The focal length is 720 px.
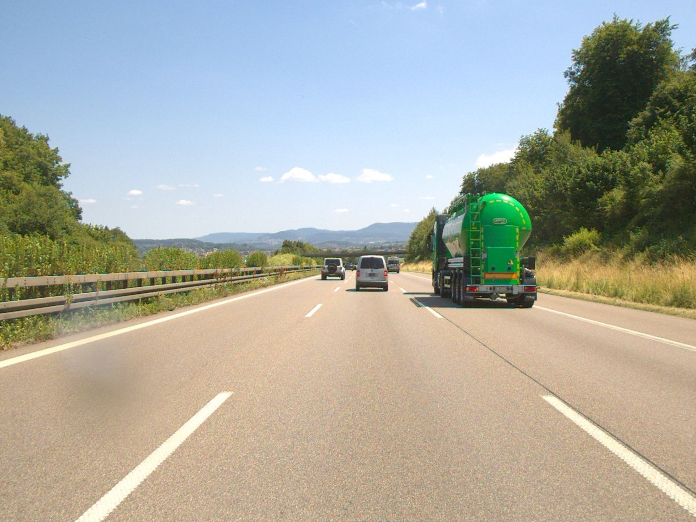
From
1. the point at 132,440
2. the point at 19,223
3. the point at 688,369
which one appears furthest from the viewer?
the point at 19,223

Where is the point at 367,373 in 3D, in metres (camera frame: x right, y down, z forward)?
(0.27, 1.47, 9.94)

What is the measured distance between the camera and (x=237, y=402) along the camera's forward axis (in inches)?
307

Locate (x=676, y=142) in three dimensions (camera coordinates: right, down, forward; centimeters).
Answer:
(1997, -686, 4329)

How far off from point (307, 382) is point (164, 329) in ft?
25.7

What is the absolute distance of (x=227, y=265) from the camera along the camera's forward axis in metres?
35.6

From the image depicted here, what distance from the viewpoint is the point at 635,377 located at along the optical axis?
9518 mm

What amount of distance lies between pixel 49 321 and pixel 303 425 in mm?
9669

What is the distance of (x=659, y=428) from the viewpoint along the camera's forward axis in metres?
6.64

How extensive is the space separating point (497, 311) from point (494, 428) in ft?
53.3

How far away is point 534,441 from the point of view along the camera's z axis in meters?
6.14

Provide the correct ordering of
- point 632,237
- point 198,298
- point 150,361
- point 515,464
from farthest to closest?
point 632,237, point 198,298, point 150,361, point 515,464

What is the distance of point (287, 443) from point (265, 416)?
1199 mm

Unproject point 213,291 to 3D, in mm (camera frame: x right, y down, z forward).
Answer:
(-5321, 1143, 28856)

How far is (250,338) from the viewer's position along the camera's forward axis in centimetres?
1417

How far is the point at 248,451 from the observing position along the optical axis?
5.75 metres

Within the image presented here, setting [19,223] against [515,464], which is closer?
[515,464]

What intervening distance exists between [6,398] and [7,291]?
20.3ft

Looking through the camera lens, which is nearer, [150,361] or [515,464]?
[515,464]

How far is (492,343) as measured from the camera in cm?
1347

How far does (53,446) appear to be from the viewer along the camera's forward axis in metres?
5.96

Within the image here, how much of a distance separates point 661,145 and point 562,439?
4067cm
